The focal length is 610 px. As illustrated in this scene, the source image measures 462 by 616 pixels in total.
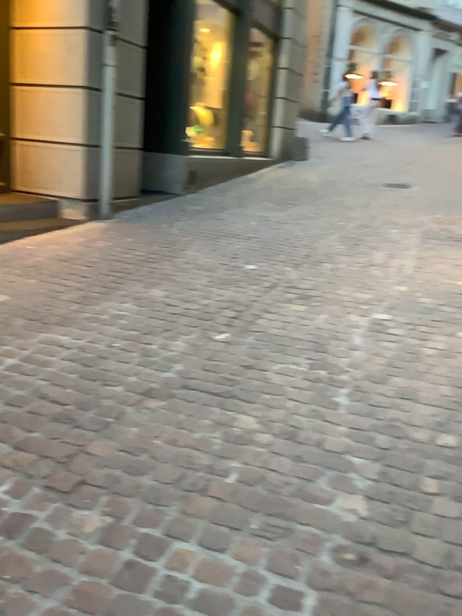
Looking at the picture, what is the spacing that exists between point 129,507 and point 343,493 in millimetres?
661

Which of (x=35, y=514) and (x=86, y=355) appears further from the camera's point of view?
(x=86, y=355)

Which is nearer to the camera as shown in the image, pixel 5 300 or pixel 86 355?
pixel 86 355

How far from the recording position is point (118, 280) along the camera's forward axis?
3.87 m

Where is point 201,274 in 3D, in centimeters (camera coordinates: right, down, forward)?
(-20, -22, 408)

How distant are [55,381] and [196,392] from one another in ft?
1.95

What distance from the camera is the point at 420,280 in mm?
4178

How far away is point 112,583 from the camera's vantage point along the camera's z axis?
1535 mm

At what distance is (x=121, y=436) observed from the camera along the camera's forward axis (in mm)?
2179

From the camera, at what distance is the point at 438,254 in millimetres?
4856

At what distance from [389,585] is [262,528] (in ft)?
1.22

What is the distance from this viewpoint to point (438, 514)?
184cm

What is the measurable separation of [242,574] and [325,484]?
48cm

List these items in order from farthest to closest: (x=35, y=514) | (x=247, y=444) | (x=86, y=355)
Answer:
(x=86, y=355), (x=247, y=444), (x=35, y=514)

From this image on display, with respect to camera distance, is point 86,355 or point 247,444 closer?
point 247,444

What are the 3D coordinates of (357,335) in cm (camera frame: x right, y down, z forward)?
(67, 14, 320)

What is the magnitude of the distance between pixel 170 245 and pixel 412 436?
2.88 meters

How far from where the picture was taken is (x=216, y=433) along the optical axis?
7.31 feet

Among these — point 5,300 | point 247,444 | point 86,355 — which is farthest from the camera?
point 5,300

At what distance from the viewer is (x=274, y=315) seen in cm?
343

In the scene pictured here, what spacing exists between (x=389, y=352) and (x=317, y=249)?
6.57ft

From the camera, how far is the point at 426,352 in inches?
119

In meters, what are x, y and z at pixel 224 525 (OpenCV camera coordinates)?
(-0.02, 0.62, 1.75)
